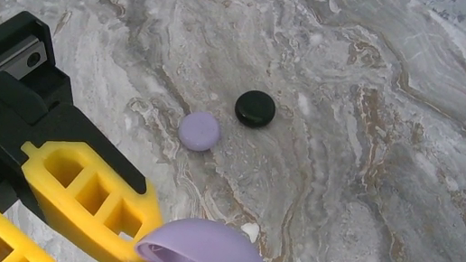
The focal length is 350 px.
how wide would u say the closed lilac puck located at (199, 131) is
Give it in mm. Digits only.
49
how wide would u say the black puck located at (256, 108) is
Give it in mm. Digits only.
49
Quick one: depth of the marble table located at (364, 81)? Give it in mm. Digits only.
458
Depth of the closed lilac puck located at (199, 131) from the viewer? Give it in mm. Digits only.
419
